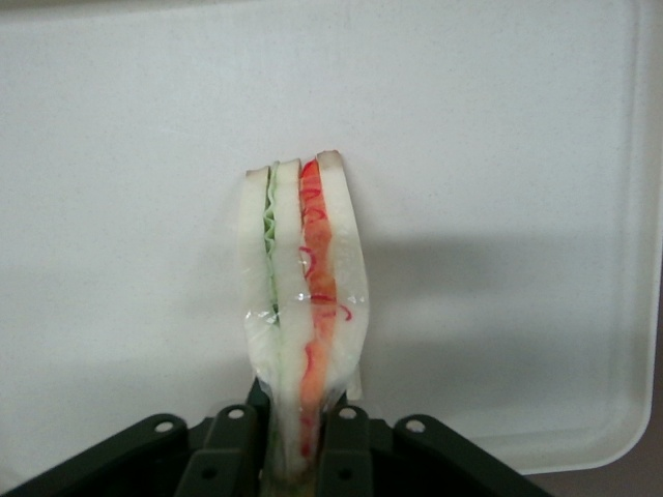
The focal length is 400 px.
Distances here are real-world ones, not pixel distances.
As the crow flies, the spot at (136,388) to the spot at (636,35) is 0.311 metres.
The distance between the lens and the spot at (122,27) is 0.186 metres.
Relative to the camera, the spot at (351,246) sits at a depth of 0.158 metres.
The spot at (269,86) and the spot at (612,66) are 0.166 metres apart.
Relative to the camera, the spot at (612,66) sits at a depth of 0.193 metres.
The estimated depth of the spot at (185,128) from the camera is 0.196 metres.
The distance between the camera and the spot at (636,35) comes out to 0.190 metres.
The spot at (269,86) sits 0.192 metres from the camera.
